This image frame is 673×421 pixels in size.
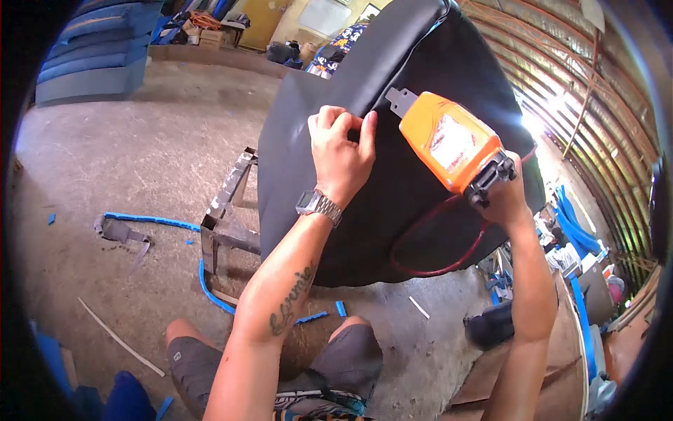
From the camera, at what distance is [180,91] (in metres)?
1.743

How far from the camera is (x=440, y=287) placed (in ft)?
4.967

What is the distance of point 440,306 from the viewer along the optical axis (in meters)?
1.355

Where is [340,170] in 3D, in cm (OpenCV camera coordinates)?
(0.1, -4.5, 24.6)

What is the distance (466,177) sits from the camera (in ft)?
0.442

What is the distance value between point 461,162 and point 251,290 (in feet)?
0.823

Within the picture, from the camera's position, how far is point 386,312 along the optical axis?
109.7 centimetres

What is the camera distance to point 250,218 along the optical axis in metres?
1.092

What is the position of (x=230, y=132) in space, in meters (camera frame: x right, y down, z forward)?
(-0.894, -0.627, 1.518)

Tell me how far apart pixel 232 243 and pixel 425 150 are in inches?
24.01

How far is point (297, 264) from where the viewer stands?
0.243m

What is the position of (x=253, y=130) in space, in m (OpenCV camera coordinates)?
(-0.766, -0.698, 1.697)

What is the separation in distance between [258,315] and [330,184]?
0.587 ft

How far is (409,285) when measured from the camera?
4.477ft

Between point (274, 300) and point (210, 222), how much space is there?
0.475 metres

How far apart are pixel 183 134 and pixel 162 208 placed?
71.4 centimetres

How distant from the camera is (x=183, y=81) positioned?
6.220 feet
